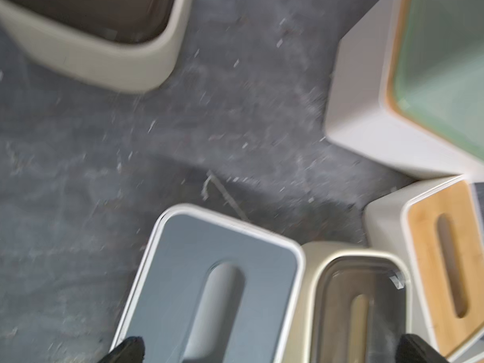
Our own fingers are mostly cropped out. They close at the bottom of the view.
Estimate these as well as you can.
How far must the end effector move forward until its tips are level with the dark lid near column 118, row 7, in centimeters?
Approximately 14.8 cm.

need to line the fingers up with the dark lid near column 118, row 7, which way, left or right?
Left for the dark lid near column 118, row 7.

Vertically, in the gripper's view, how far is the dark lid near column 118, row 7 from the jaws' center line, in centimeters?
Nudge it 11.6 cm up.

